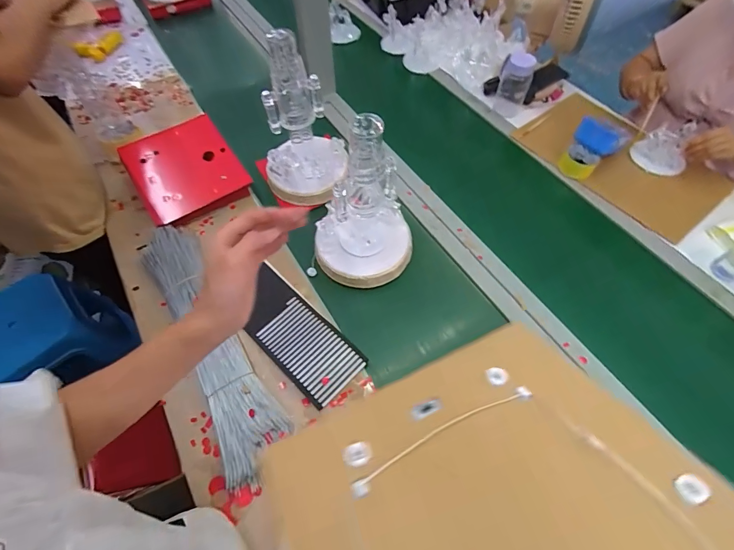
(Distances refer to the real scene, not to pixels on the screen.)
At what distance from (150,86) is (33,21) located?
46.5 cm

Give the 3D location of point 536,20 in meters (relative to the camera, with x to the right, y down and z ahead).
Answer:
(0.461, -0.692, 0.980)

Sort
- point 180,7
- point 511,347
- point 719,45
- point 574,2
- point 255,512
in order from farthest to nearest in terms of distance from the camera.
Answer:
point 180,7 → point 719,45 → point 574,2 → point 255,512 → point 511,347

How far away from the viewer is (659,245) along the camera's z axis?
2.678 feet

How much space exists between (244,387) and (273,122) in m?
0.558

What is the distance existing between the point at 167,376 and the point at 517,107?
1100 mm

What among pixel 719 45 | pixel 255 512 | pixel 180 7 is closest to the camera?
pixel 255 512

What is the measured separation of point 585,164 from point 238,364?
36.61 inches

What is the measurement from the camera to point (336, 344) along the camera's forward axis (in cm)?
69.0

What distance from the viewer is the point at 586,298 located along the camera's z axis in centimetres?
97.6

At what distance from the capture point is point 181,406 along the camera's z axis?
2.114 feet

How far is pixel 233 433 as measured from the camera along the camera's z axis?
58.8 cm

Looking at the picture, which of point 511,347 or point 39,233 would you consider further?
point 39,233

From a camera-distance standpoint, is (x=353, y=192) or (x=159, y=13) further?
(x=159, y=13)

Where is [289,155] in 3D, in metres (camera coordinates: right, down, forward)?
(-0.172, -0.266, 0.803)

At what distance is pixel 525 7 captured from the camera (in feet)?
3.148

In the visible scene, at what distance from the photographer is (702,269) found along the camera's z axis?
771 mm

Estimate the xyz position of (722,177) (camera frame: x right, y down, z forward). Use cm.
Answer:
(95.9, -26.3, 97.3)

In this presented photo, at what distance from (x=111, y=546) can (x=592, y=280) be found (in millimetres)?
1072

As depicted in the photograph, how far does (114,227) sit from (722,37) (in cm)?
161.2

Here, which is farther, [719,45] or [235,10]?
[235,10]

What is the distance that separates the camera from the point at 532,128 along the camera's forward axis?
99.9 centimetres

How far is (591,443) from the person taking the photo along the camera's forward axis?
21.0 centimetres
